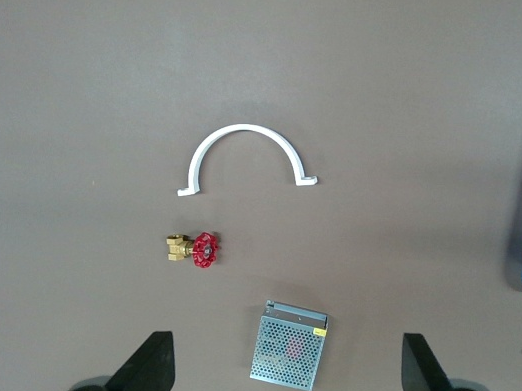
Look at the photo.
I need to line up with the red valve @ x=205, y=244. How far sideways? Left 14.4 cm
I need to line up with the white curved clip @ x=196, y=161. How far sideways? Left 15.2 cm
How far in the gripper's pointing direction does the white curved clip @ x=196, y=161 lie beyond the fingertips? Roughly 38.8 cm
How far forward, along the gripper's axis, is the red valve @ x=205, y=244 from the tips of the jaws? Roughly 39.3 cm
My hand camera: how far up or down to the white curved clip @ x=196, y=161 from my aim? Up 9.4 cm
